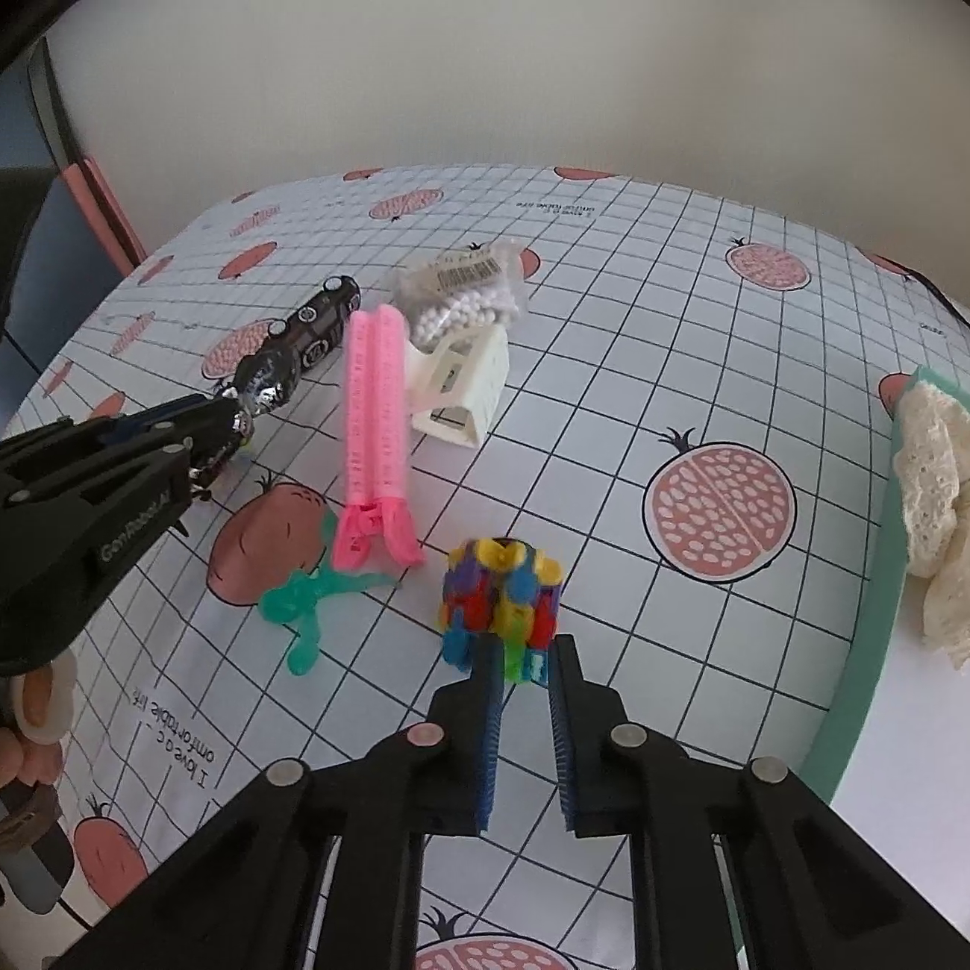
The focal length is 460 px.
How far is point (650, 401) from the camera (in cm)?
20.3
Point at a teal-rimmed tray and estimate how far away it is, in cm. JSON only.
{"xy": [877, 597], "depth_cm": 13.4}
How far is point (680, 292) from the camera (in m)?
0.240
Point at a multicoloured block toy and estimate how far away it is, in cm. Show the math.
Pixel: (501, 597)
Edges: (440, 598), (557, 619)
Apparent span = sqrt((557 - 440)^2 + (619 - 598)^2) = 119 px
Physical span: about 3.6 cm
Depth = focal length * physical span / apparent span = 460 * 3.6 / 119 = 13.9 cm
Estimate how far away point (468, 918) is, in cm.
11.5
